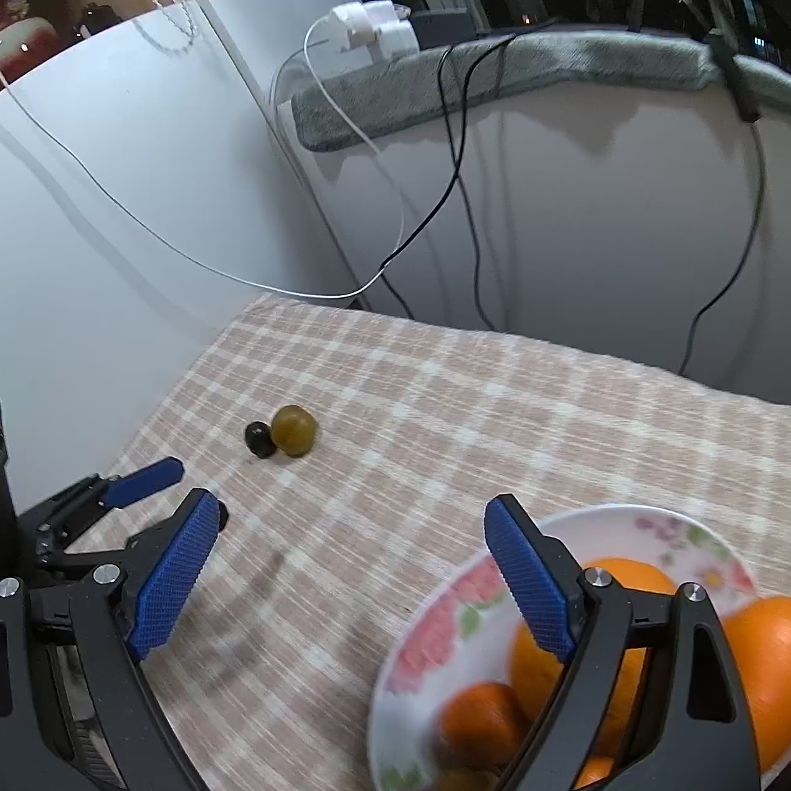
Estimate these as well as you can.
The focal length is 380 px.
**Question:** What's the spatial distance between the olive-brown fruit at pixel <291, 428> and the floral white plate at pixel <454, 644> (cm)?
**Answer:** roughly 17.3 cm

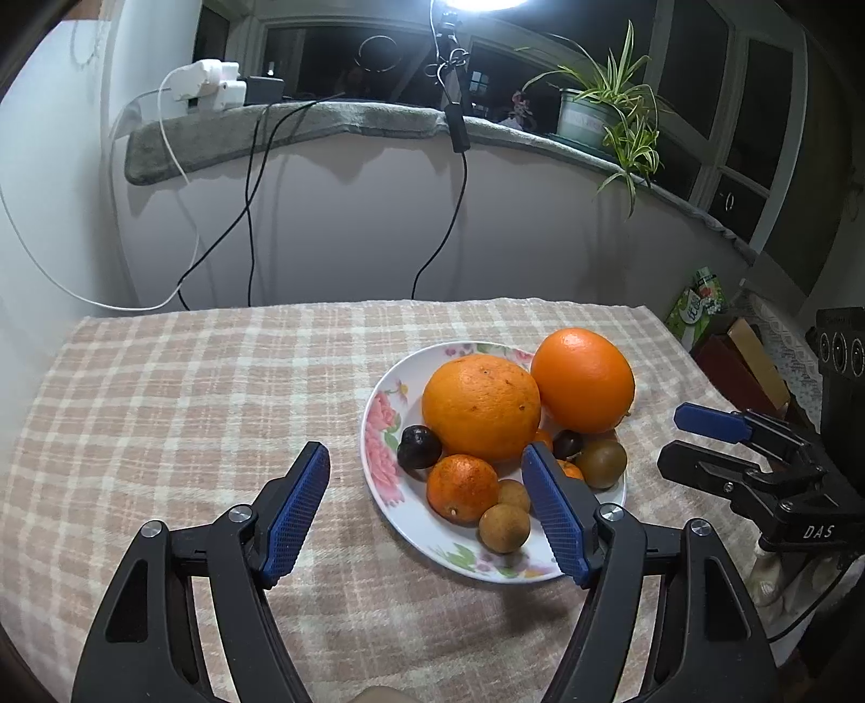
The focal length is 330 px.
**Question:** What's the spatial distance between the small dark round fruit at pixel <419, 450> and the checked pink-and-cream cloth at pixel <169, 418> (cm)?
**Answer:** roughly 19.1 cm

